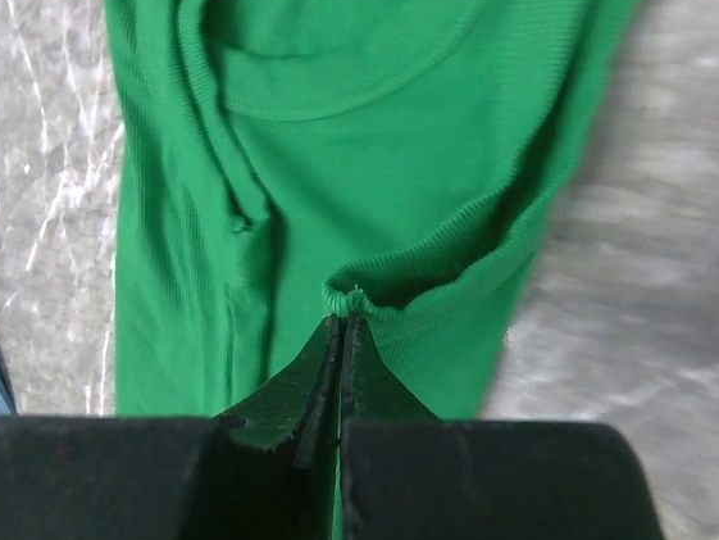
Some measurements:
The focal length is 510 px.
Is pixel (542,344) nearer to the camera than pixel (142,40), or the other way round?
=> Pixel (542,344).
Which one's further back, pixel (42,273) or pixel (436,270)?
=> Pixel (42,273).
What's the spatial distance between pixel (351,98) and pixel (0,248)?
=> Around 28.1 centimeters.
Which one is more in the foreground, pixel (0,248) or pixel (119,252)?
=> Pixel (119,252).
